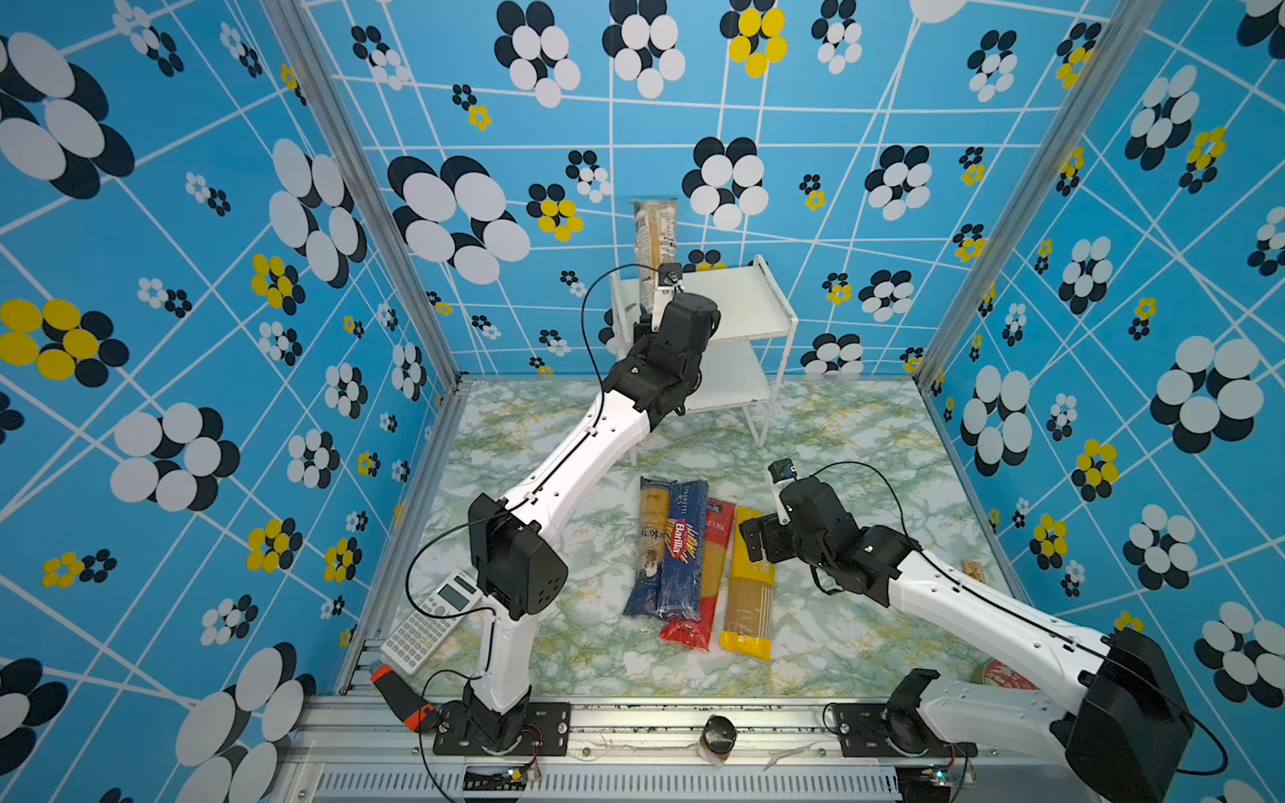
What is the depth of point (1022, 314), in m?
0.94
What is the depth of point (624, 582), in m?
0.90
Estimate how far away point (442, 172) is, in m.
0.88
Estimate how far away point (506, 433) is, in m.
1.13
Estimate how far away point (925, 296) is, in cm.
107.3
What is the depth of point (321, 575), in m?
0.81
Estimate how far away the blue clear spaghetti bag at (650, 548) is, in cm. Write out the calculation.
Edge pixels: (641, 617), (659, 478)
Actual size ≈ 27.1 cm
Size in pixels = √((659 − 641)² + (617 − 478)²) = 140 px
Focal length ≈ 490 px
Distance = focal length × actual size ÷ size in pixels = 490 × 27.1 ÷ 140 = 94.8 cm
